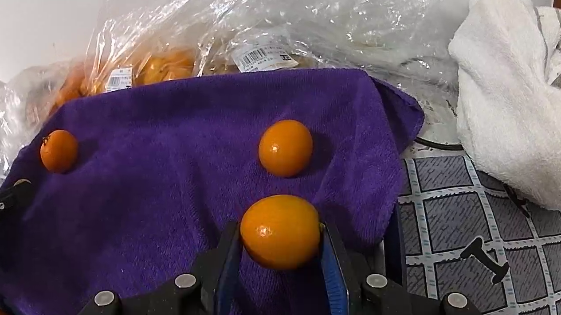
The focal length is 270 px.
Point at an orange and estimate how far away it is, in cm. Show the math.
Position in the image: (281, 227)
Endpoints: (240, 232), (319, 232)
Size in the image = 319 - 240 = 79 px
True size ≈ 3.1 cm
Distance = focal length · true size / size in the image = 270 · 3.1 / 79 = 10.6 cm
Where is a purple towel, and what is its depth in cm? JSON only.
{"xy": [168, 165], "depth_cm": 19.2}
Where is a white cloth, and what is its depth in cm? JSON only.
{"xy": [508, 143], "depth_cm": 11.9}
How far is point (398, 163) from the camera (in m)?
0.127
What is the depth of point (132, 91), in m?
0.223
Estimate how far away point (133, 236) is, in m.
0.151
